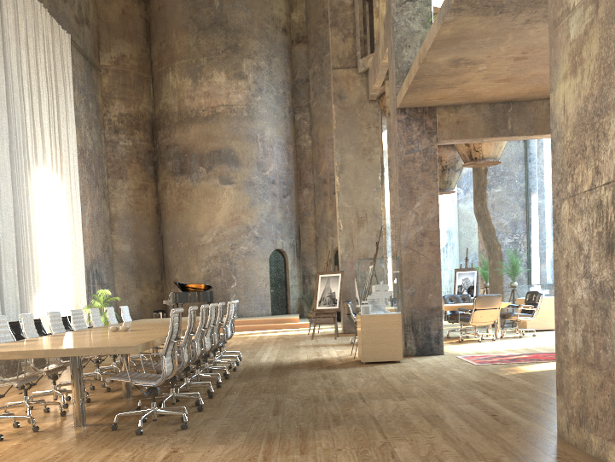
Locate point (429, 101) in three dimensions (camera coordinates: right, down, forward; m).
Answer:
(1.81, -1.90, 11.78)

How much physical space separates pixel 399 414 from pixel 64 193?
1572cm

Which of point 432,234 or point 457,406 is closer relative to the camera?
point 457,406

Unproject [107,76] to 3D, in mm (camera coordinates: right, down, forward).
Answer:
(-6787, -5156, 26113)

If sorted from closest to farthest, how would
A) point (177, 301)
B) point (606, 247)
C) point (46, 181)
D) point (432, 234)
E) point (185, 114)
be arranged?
point (606, 247), point (432, 234), point (46, 181), point (177, 301), point (185, 114)

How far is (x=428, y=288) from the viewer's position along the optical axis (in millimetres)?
11909

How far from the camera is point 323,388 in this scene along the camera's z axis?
328 inches

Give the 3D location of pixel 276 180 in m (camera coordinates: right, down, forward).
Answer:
(-1.07, -1.69, 26.27)

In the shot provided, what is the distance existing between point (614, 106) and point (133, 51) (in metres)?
24.4

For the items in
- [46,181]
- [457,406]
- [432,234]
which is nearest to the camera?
[457,406]

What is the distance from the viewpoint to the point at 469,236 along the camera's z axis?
27429 mm

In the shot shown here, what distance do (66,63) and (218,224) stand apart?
22.9ft

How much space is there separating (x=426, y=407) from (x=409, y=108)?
6416mm

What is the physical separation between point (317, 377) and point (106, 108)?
18.8m

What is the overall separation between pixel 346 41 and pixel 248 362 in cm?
1012

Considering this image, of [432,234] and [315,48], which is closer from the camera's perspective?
[432,234]

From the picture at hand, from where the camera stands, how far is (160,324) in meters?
9.88

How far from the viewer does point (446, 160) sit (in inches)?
826

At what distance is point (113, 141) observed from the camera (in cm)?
2599

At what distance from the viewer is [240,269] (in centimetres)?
2533

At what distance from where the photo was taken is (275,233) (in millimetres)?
25992

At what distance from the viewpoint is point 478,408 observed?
21.6ft

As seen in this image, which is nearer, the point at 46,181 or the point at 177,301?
the point at 46,181
